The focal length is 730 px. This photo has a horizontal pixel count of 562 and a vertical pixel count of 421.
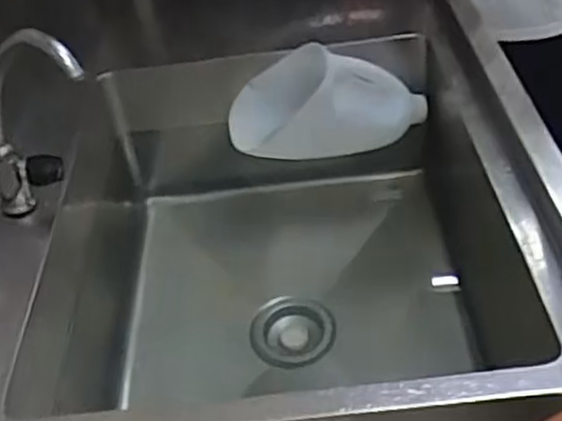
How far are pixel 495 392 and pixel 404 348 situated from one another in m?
0.663

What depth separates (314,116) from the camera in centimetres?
108.6

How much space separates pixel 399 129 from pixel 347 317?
1.118ft

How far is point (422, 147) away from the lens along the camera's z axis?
1152mm

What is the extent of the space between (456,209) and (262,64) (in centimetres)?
43.5

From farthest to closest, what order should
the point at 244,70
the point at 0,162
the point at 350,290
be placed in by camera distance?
the point at 350,290 > the point at 244,70 > the point at 0,162

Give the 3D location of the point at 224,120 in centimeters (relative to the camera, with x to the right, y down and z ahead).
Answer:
(-8.9, -14.4, 115.5)

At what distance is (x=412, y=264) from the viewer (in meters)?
1.270

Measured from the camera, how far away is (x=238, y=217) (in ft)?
3.972

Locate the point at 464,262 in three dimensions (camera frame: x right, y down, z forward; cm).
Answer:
(33.0, 9.3, 131.4)

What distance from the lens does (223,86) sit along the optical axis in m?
1.105

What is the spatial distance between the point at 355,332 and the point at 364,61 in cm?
46.8

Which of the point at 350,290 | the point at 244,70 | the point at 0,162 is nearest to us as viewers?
the point at 0,162

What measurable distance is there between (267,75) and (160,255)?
1.165ft

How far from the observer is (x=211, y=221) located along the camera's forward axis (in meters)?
1.205

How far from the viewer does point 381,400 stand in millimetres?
631

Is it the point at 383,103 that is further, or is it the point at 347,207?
the point at 347,207

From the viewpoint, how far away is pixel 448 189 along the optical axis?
1.223 m

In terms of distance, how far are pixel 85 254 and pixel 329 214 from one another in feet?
1.336

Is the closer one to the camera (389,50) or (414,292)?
(389,50)

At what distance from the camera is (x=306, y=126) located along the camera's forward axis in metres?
1.090

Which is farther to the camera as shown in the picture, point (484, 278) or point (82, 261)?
point (484, 278)

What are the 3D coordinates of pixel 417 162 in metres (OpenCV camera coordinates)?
(0.219, -0.078, 1.167)
